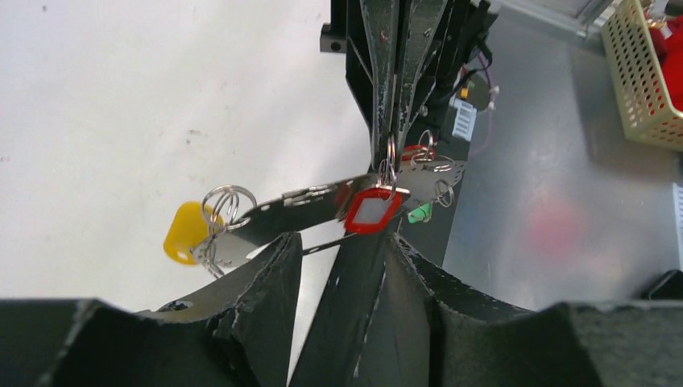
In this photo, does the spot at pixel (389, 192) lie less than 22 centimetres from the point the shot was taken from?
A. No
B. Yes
B. Yes

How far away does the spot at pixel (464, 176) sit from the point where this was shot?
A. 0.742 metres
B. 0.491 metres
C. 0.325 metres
B. 0.491 metres

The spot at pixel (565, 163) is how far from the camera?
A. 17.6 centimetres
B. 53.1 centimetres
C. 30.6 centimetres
B. 53.1 centimetres

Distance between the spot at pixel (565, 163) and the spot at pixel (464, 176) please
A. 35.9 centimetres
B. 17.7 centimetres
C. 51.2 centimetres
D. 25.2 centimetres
B. 17.7 centimetres

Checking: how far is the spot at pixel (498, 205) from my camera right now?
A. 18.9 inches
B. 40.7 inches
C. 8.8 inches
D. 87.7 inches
A. 18.9 inches

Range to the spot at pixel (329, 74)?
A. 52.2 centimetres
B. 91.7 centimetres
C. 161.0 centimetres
A. 52.2 centimetres

